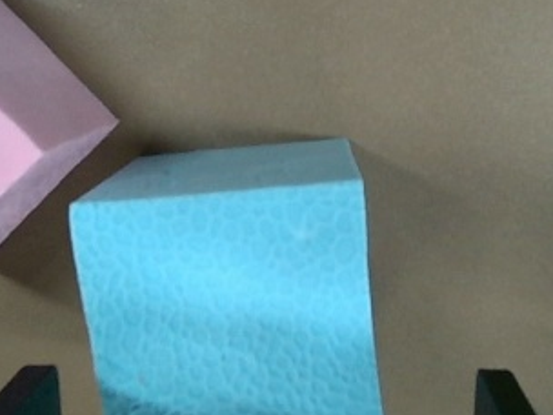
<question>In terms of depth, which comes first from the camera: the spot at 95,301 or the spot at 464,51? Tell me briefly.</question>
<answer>Going with the spot at 95,301.</answer>
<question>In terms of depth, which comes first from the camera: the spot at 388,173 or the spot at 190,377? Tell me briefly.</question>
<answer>Going with the spot at 190,377.</answer>
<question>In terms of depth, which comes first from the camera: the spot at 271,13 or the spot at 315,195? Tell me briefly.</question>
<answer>Going with the spot at 315,195.</answer>
